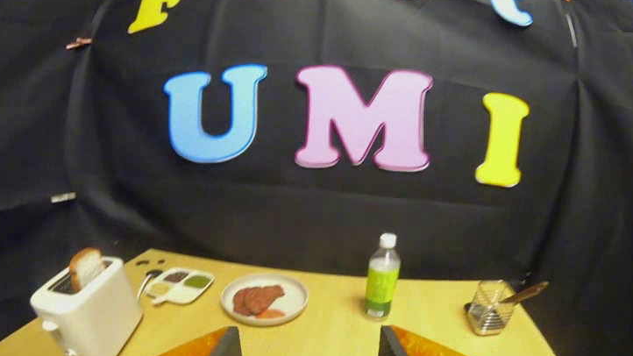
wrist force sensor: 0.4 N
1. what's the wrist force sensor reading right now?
The wrist force sensor reads 0.4 N.
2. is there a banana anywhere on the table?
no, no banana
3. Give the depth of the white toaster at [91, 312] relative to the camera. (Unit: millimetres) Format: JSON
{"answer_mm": 307}
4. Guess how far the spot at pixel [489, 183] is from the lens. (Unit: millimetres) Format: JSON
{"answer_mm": 708}
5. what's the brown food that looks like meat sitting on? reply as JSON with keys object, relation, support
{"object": "brown meat-like food", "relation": "on", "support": "white round plate"}
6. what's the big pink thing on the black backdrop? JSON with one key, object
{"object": "letter M"}
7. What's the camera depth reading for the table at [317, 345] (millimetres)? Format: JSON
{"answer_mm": 450}
